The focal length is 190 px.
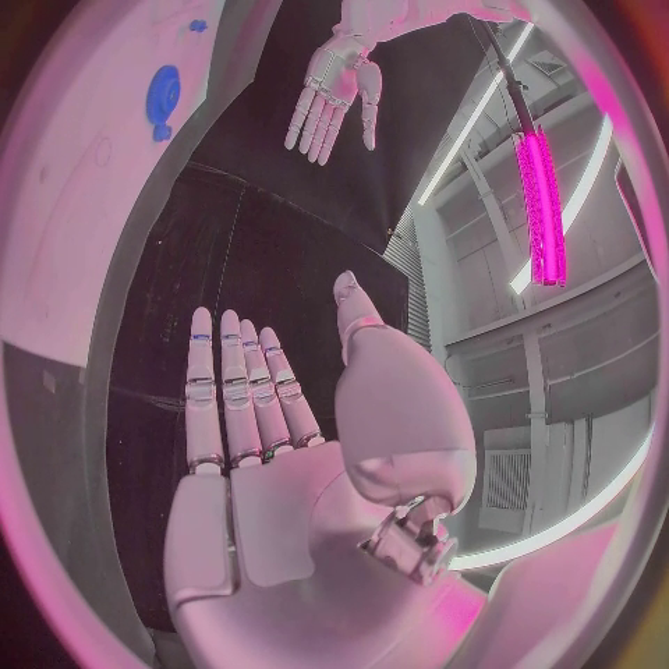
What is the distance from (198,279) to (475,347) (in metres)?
2.202

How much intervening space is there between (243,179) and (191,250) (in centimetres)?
36.9

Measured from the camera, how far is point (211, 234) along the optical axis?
2.134 ft

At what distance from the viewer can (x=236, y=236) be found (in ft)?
2.271

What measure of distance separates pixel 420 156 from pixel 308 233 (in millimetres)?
717

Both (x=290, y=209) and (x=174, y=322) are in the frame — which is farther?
(x=290, y=209)

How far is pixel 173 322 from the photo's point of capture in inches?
21.89

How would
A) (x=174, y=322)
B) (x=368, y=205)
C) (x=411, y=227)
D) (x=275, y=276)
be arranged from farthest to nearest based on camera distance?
1. (x=411, y=227)
2. (x=368, y=205)
3. (x=275, y=276)
4. (x=174, y=322)

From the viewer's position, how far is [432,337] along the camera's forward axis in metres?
1.483

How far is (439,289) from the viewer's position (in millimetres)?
1761

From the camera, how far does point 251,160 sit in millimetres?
672

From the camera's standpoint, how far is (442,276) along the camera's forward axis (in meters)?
1.874

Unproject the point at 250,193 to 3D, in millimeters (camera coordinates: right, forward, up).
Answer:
(-358, 738, 524)

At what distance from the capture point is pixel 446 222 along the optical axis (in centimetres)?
225.3

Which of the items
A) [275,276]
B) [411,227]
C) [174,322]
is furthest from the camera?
[411,227]

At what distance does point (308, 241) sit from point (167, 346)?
0.701 m

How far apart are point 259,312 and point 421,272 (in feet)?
4.896

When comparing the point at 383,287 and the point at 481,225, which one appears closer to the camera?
the point at 383,287

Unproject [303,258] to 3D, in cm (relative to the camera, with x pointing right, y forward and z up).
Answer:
(-11.0, 82.8, 27.5)

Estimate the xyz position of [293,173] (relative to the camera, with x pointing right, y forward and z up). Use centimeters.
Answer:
(-16.2, 76.7, 61.3)

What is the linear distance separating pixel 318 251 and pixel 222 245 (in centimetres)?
44.0

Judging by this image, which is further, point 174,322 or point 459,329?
point 459,329

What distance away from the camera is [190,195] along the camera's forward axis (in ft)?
1.973
